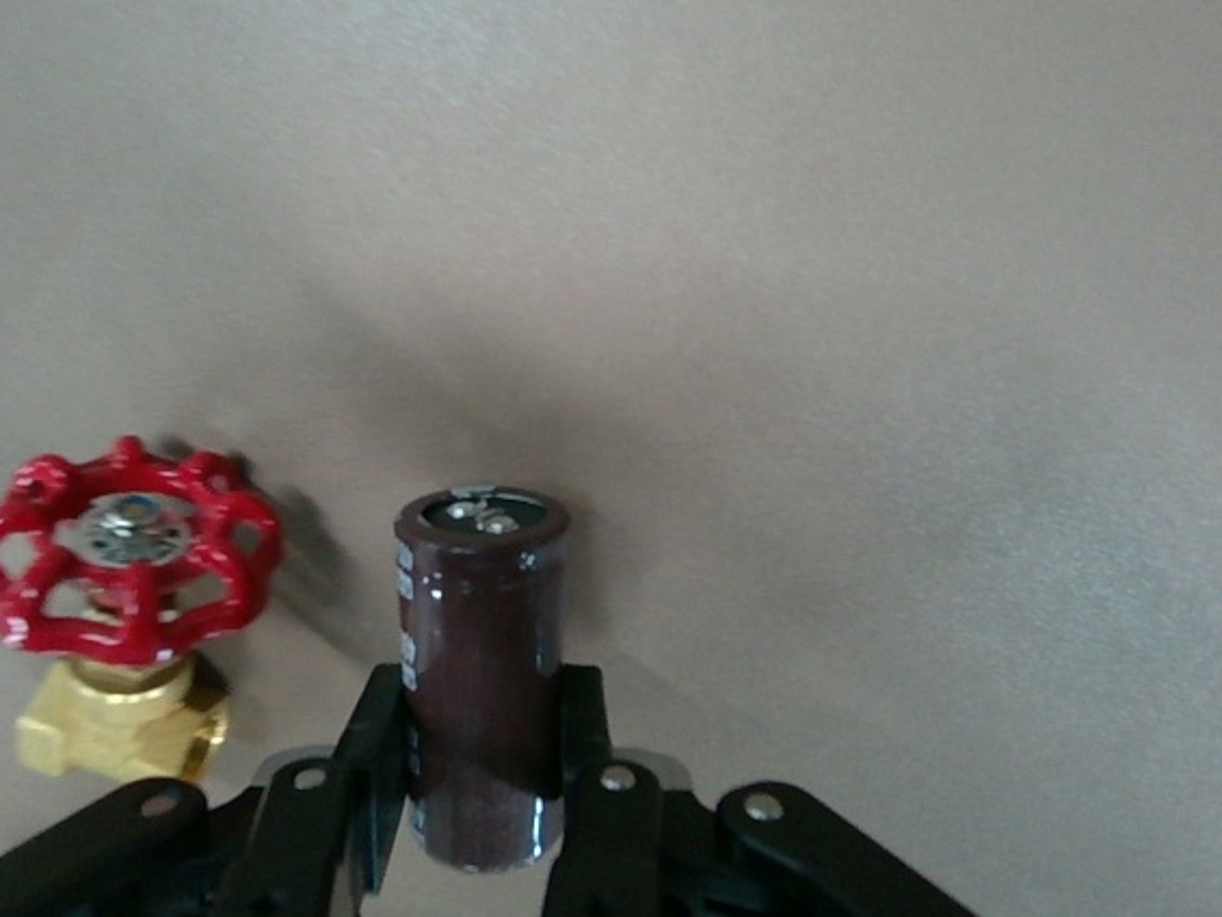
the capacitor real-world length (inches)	3
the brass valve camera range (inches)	5
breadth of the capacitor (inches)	1
